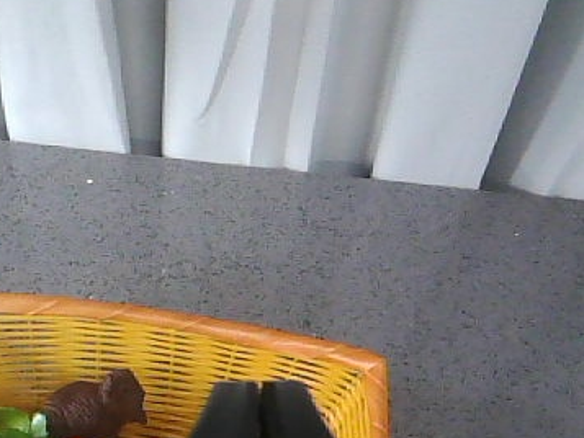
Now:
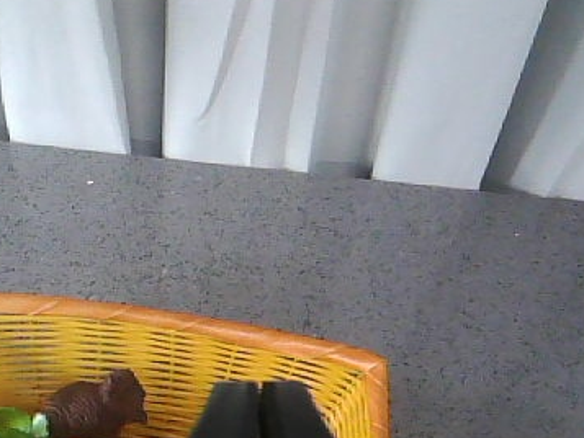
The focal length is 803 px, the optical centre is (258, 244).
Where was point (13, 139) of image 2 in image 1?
[13, 138]
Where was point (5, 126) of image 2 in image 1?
[4, 125]
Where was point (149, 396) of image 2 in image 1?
[149, 396]
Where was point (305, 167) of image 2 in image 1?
[305, 166]
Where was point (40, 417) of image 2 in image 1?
[39, 417]
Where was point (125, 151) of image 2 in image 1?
[124, 150]
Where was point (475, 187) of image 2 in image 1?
[475, 186]
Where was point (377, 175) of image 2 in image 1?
[377, 174]
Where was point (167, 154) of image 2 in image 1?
[167, 153]
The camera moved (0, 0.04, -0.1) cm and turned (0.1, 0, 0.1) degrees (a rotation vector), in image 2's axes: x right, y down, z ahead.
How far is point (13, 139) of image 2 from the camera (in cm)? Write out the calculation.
In image 1: (13, 138)
Lens distortion: small
Corrected for the turn = (13, 138) rotated by (-0.1, 0, -0.1) degrees = (13, 140)
Shift in y = 140 - 139 = 1 px, too small to triangulate
Depth by eye: about 69.7 cm
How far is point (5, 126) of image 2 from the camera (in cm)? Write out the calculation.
In image 1: (4, 125)
Lens distortion: small
Corrected for the turn = (4, 125) rotated by (-0.1, 0, -0.1) degrees = (4, 127)
Shift in x = 4 - 5 = -1 px, too small to triangulate
Depth by eye: about 71.4 cm
